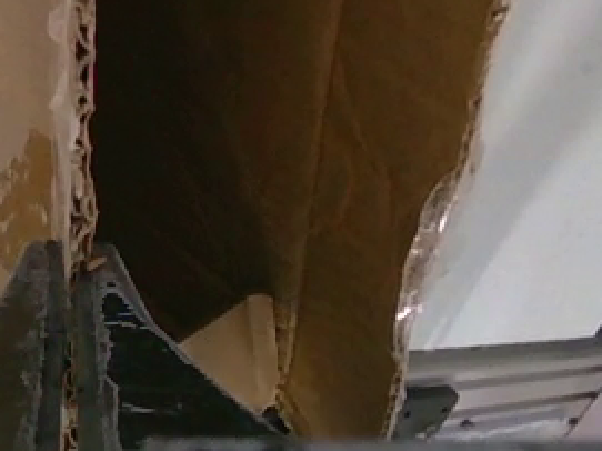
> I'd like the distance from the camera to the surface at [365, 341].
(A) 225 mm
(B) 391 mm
A
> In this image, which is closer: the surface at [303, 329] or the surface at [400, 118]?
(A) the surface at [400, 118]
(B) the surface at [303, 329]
A
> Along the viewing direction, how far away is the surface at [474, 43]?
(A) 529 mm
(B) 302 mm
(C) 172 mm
C
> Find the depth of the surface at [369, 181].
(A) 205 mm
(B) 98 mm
A
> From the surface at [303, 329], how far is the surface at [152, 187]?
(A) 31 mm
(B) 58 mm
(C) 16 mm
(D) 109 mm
B
